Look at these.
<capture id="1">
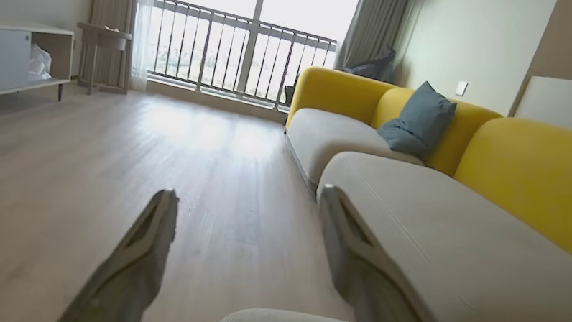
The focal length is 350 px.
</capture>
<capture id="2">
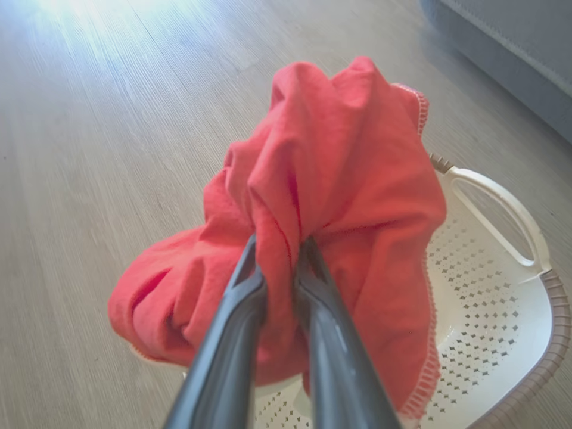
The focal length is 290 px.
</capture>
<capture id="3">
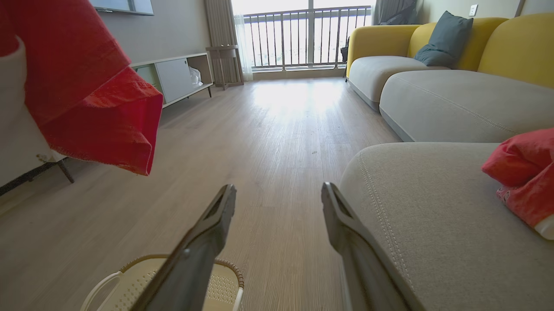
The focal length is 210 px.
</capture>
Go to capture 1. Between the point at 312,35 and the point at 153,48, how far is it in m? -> 1.54 m.
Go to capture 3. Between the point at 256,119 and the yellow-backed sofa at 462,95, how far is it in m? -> 1.32 m.
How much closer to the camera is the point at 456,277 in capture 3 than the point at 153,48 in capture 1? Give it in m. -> 3.03 m.
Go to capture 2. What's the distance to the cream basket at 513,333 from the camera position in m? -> 0.25 m.
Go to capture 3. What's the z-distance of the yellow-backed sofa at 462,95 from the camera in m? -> 0.77 m.
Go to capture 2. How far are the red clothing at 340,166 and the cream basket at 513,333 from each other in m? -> 0.28 m.
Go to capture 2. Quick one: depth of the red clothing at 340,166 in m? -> 0.09 m.
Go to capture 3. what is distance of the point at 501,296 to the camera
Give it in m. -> 0.18 m.
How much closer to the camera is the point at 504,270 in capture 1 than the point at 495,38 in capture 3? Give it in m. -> 0.31 m.
